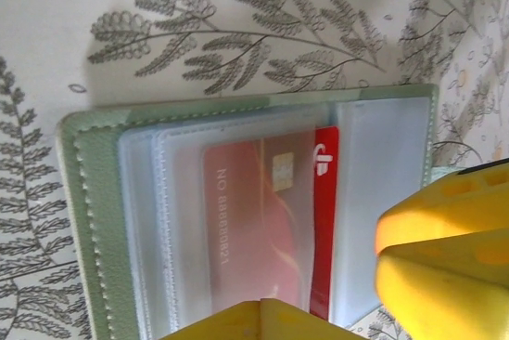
<question>Tell me if the tool tip is pointed at the reddish card located at <258, 180> with no more than 5 cm of miss.</question>
<answer>yes</answer>
<question>Tell me if the tool tip is pointed at the red credit card located at <326, 137> with no more than 3 cm of miss.</question>
<answer>no</answer>
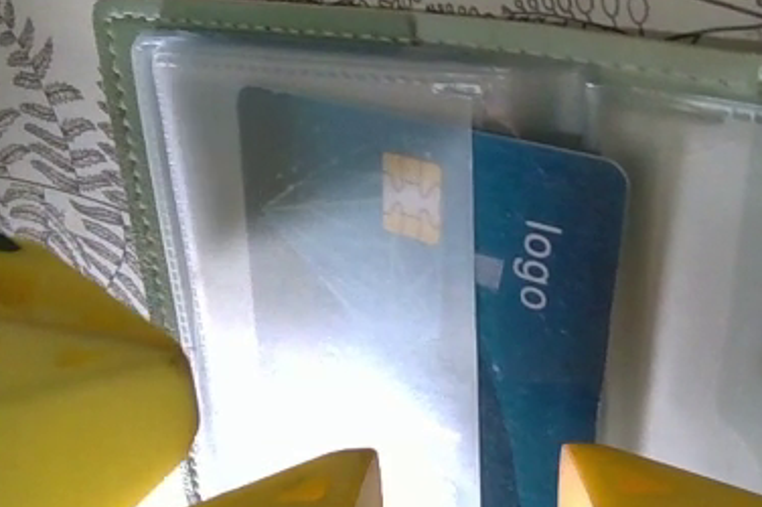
<question>Tell me if the tool tip is pointed at the blue credit card located at <548, 203> with no more than 2 cm of miss.</question>
<answer>no</answer>
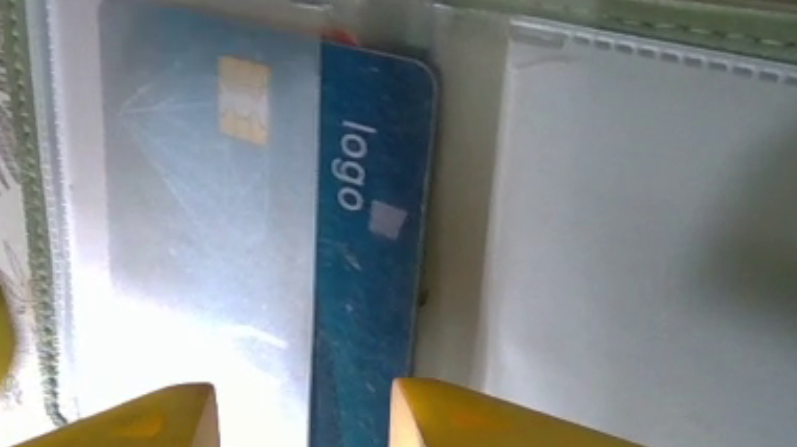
<question>Tell me if the tool tip is pointed at the blue card located at <380, 97> with no more than 1 cm of miss.</question>
<answer>no</answer>
